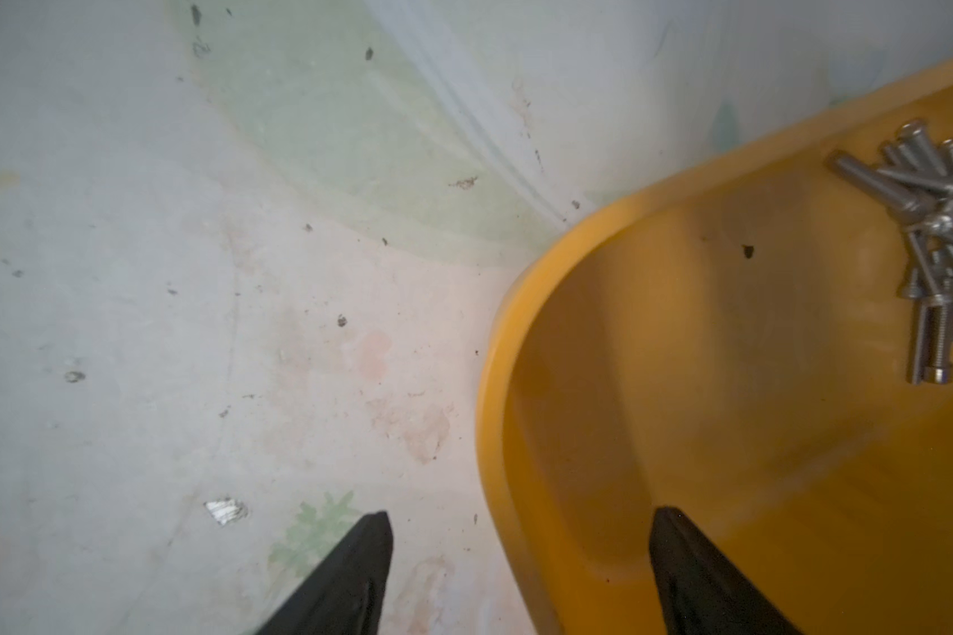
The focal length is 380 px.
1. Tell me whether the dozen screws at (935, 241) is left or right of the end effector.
right
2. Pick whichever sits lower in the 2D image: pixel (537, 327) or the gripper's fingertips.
the gripper's fingertips
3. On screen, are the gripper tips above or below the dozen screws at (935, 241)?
below
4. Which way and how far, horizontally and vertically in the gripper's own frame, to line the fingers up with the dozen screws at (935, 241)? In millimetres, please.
right: 201, then up: 35
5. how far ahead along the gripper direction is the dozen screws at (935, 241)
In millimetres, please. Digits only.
114
